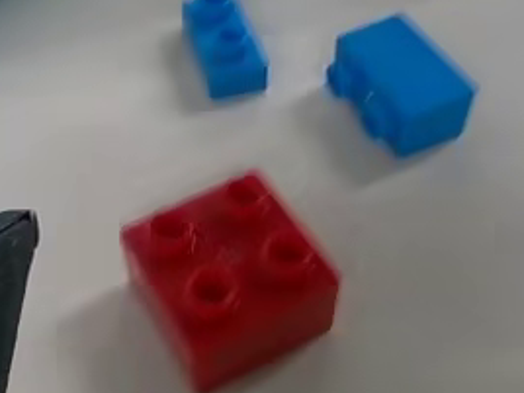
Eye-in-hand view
What gripper opening do I need for the red block at pixel (227,274)?
A: 2.0 cm
B: 3.3 cm
B
What's the camera depth reading for the red block at pixel (227,274)?
A: 25.5 cm
B: 14.0 cm
B
